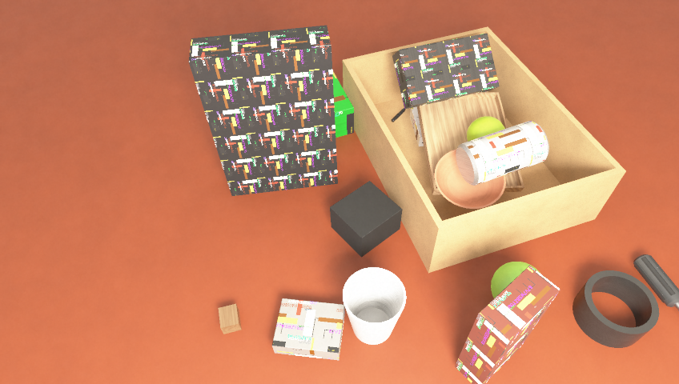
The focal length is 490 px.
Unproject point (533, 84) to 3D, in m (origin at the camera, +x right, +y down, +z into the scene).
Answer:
(0.337, -0.187, 0.842)

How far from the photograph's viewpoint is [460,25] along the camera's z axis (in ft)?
3.820

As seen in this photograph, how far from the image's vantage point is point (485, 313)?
0.524 meters

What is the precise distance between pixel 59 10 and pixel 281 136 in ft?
2.948

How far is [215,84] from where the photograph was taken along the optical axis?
26.16 inches

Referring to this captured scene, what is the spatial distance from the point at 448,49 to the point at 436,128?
0.450 ft

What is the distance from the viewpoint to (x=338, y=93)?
919mm

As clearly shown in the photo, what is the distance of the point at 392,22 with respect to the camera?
1.181 metres

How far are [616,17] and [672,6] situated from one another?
15.7cm

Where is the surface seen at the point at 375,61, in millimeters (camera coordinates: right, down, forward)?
(68, -245, 908)

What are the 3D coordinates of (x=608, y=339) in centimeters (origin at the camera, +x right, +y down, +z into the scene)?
(36.2, 19.9, 65.3)

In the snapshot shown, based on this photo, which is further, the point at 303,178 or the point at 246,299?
the point at 303,178

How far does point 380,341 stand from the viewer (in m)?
0.668

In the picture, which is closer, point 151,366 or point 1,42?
point 151,366

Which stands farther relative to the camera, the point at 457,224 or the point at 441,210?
the point at 441,210

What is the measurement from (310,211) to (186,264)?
0.709 ft

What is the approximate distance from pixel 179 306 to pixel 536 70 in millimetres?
858

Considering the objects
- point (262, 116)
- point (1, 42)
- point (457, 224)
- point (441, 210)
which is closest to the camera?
point (457, 224)

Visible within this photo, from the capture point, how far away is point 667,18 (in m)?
1.159

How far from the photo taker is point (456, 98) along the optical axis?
876 millimetres

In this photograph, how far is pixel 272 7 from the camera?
1.238 metres

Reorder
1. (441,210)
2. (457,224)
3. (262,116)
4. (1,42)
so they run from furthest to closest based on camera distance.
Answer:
(1,42), (441,210), (262,116), (457,224)

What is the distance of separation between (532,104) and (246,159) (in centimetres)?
50.9
